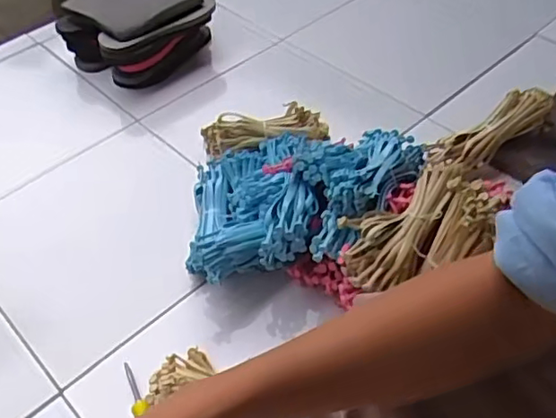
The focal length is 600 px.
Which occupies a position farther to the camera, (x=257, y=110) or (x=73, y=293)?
(x=257, y=110)

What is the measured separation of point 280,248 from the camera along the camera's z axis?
0.80 meters

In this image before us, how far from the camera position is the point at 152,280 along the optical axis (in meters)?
1.15

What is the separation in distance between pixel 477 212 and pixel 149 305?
695 mm

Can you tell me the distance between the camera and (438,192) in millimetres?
748

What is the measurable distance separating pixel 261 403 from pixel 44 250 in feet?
2.80

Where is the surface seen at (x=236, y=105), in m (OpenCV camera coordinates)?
(-0.093, -0.231, 1.332)

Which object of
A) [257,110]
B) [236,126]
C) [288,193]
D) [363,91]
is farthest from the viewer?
[363,91]

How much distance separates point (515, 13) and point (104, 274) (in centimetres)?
138.5

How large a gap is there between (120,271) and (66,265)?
3.84 inches

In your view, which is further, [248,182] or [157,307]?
[157,307]

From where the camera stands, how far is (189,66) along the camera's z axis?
1.29 metres

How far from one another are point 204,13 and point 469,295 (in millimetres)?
968

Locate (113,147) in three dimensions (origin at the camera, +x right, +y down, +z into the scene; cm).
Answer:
(-28.8, -10.8, 104.7)

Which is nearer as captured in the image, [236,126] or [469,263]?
[469,263]

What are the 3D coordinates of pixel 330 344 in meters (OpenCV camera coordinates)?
(0.029, 0.076, 0.336)

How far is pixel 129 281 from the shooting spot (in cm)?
113.5

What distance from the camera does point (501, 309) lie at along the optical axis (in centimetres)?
35.1

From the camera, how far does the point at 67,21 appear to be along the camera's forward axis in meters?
1.18

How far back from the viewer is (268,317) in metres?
0.92

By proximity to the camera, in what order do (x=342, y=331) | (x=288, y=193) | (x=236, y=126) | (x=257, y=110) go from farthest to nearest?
(x=257, y=110), (x=236, y=126), (x=288, y=193), (x=342, y=331)

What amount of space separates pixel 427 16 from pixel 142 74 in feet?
2.71

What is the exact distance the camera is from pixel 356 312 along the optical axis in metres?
0.34
